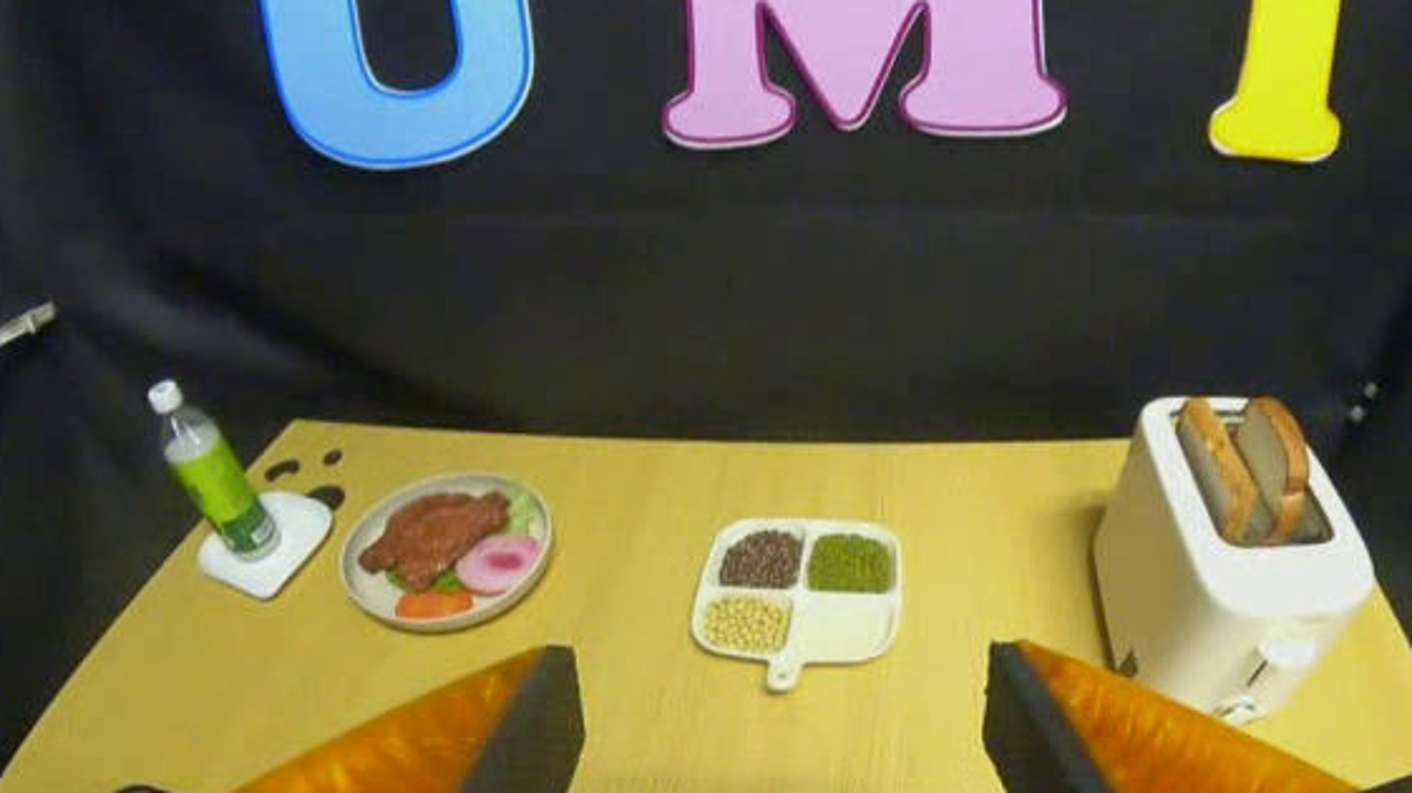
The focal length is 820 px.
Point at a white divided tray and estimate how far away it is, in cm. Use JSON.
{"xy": [839, 625], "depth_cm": 58.2}
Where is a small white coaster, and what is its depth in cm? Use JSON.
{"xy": [303, 519], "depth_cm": 72.7}
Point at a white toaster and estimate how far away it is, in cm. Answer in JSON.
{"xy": [1221, 613], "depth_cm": 37.5}
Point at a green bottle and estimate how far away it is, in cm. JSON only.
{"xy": [202, 461], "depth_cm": 60.7}
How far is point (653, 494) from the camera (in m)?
0.785
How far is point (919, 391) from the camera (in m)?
0.853
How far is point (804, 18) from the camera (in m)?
0.647
